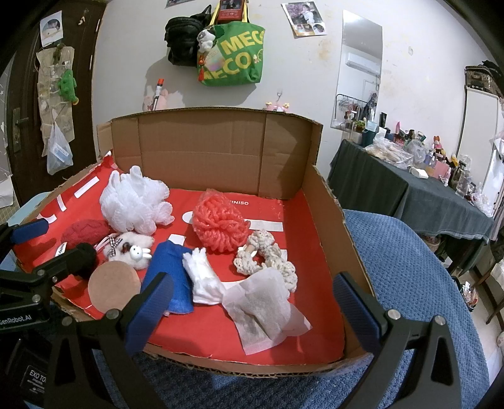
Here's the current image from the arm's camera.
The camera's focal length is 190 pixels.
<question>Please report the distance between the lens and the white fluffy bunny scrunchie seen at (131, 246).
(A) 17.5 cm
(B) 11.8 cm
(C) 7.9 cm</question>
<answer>A</answer>
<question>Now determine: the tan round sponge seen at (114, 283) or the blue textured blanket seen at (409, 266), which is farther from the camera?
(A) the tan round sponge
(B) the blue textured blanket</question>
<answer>B</answer>
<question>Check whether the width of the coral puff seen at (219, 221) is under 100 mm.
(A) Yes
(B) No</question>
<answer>A</answer>
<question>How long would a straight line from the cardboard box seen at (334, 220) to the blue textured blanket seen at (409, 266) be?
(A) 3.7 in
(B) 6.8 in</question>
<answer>B</answer>
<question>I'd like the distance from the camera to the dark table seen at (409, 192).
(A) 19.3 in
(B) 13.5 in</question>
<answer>A</answer>
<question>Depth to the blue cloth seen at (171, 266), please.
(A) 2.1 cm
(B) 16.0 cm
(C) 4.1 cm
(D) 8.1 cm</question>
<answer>B</answer>
